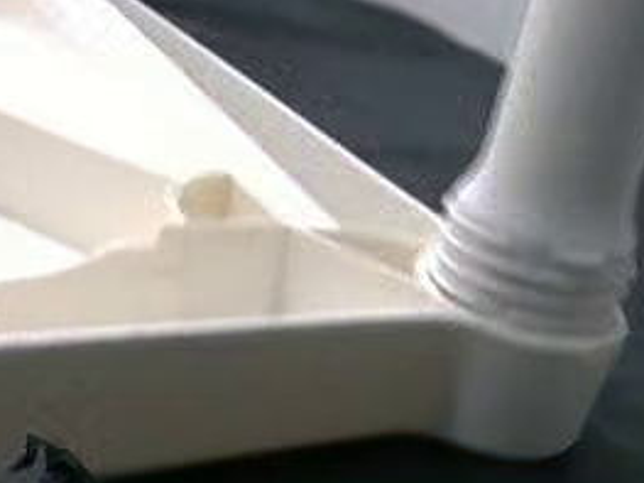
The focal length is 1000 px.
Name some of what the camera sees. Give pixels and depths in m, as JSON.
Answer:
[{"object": "socket", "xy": [535, 368], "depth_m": 0.255}]

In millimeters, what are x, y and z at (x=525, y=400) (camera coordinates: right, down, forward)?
(53, 42, 258)

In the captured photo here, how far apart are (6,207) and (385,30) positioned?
0.56m

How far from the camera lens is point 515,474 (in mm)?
261

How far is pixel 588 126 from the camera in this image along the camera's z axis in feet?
0.80

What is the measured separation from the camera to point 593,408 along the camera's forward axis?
0.30 meters

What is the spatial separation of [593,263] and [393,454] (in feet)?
0.23

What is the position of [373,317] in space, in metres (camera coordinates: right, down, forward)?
(0.013, 0.019, 0.239)

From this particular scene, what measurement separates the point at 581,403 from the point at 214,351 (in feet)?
0.35

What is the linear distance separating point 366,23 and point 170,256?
62.6cm

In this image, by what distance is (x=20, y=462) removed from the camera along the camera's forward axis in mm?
93

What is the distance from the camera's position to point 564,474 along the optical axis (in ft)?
0.88

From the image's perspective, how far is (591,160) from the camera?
24.6cm

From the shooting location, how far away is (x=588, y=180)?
24.7cm

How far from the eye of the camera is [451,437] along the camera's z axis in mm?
266
